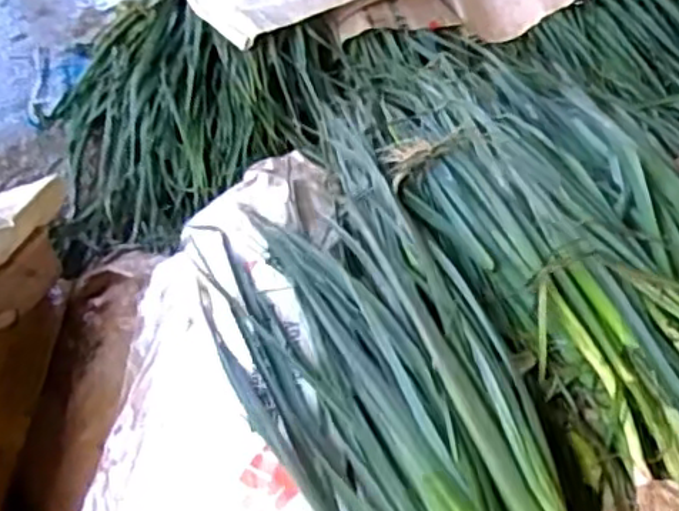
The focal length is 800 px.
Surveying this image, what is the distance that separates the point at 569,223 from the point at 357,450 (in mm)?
253

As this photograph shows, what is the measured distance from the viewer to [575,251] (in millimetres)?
643

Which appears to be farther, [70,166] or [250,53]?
[70,166]

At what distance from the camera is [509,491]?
0.488m

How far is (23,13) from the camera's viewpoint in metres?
1.950

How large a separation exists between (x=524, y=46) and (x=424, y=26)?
0.178 meters

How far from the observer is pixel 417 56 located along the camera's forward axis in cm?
119.1

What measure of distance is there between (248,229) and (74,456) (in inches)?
10.55

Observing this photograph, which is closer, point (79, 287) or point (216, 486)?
point (216, 486)

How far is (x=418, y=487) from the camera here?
0.523 metres

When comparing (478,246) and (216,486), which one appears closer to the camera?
(216,486)

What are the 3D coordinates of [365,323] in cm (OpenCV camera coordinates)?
(2.3, 5.6, 67.6)

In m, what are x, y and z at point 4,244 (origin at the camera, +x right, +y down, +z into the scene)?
(-0.337, -0.013, 0.876)

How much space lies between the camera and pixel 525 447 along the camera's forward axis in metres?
0.510

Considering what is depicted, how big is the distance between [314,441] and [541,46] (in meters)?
0.852

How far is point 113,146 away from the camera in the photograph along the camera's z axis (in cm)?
131.0

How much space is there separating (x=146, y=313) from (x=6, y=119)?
923 mm

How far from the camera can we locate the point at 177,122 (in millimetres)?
1238

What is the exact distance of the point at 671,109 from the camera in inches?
38.85

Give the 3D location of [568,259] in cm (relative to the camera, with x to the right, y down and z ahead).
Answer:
(18.8, 0.4, 64.4)

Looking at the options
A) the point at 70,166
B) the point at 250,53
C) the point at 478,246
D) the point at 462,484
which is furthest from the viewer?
the point at 70,166

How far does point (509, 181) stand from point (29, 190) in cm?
56.4

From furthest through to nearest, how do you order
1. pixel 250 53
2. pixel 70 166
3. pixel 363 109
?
pixel 70 166 > pixel 250 53 > pixel 363 109
